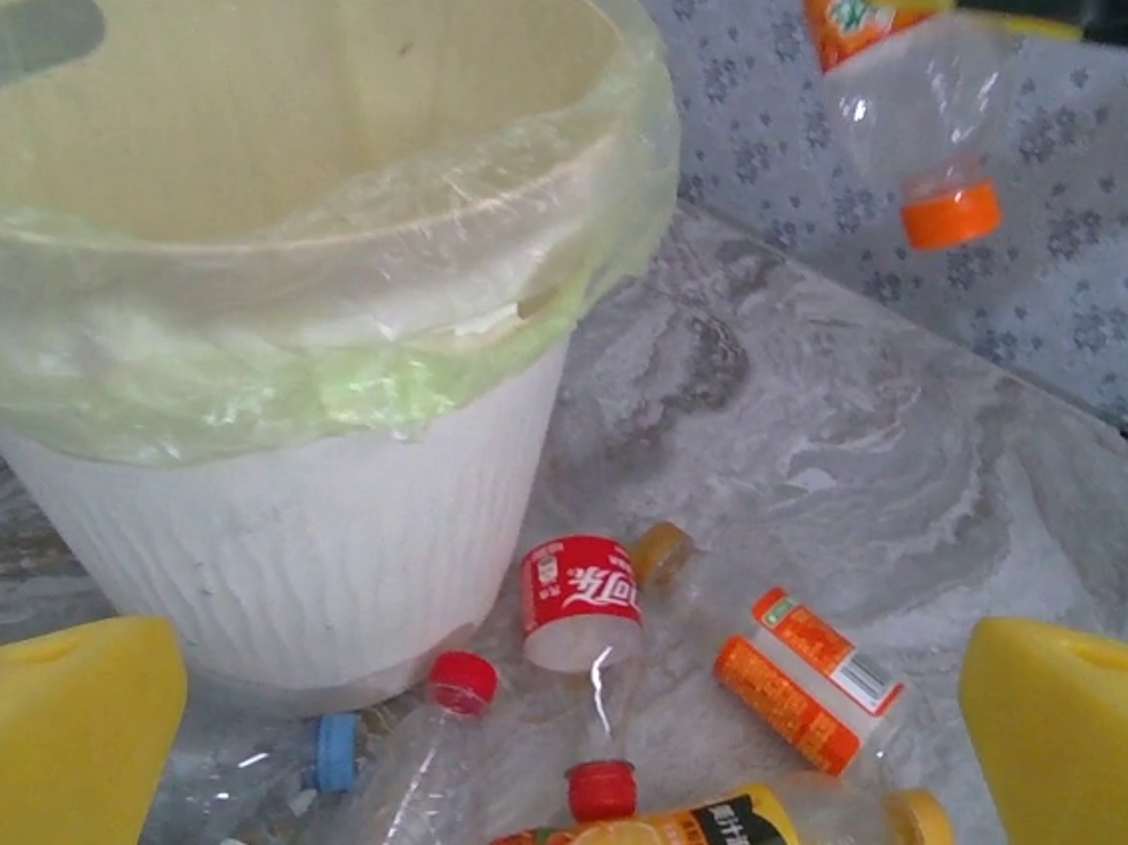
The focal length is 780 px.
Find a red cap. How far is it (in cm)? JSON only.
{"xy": [599, 786], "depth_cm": 33.8}
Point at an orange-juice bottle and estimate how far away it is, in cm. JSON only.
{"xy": [808, 806], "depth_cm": 33.0}
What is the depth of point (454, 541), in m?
0.315
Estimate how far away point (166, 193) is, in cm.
39.5
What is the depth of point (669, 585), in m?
0.441
